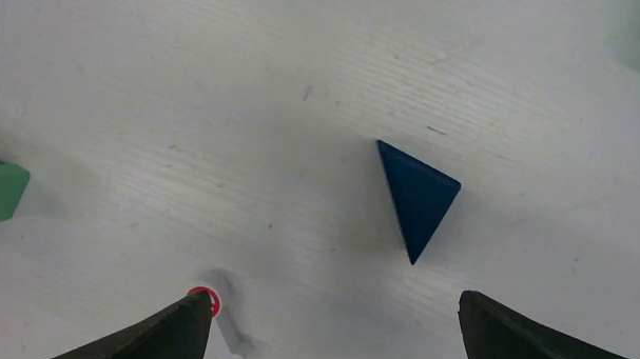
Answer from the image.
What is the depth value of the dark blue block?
Maybe 6.6 inches.

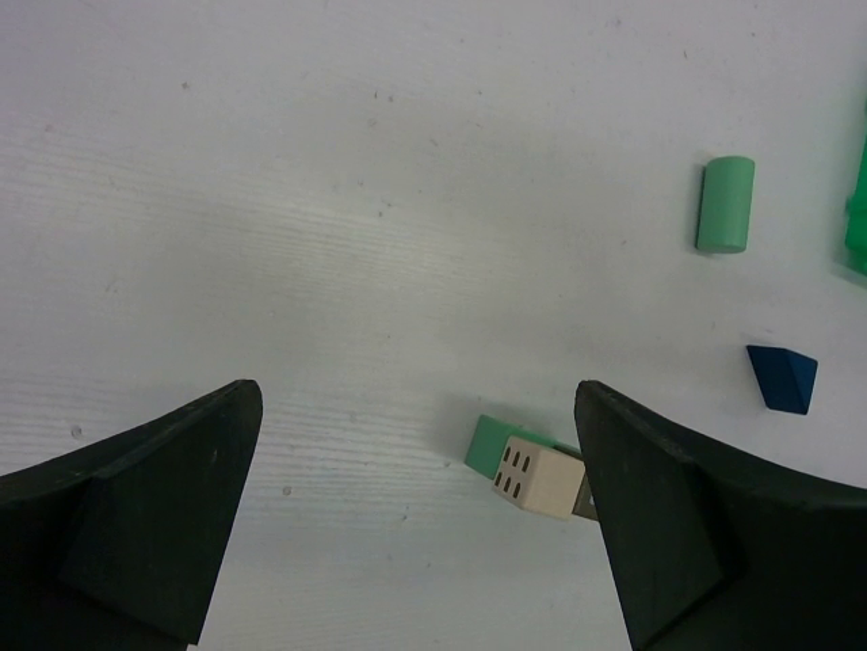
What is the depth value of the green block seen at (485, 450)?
Maybe 10.9 inches.

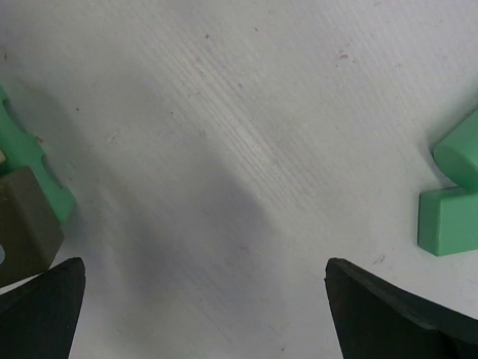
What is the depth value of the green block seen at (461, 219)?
Maybe 7.4 inches.

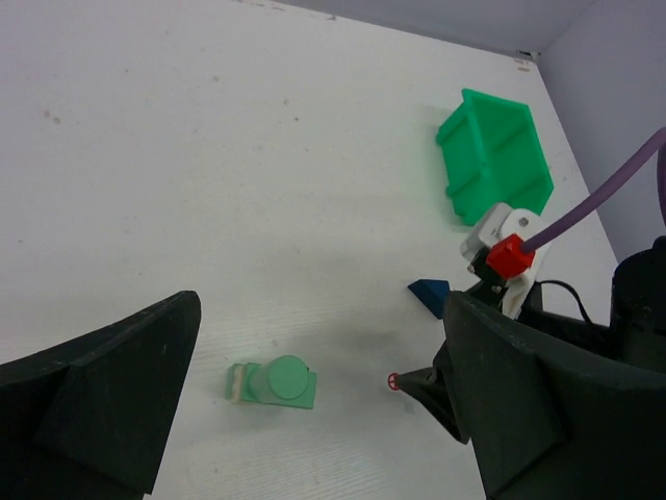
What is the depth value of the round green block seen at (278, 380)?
Maybe 10.4 inches.

